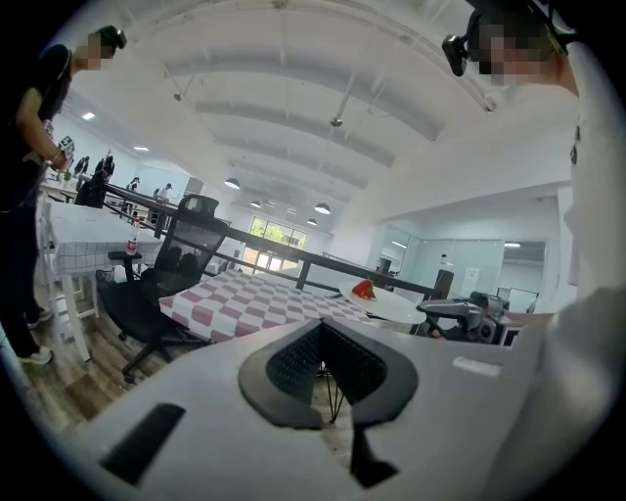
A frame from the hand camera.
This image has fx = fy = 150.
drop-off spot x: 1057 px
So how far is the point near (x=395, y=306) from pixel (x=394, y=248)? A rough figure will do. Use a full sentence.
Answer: distance from the point near (x=395, y=306) to pixel (x=394, y=248) is roughly 4.8 m
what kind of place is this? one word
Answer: Office
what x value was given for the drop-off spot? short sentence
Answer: The drop-off x value is 1057 px.
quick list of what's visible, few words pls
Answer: office chair, covered tables, red item, railing, people, hanging lamps
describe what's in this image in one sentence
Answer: A fisheye view of a bright indoor workspace with a checkered-cloth table, a black mesh office chair, a red item on a round white surface, and people wearing head-mounted gear standing at either side.
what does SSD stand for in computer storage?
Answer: solid-state drive
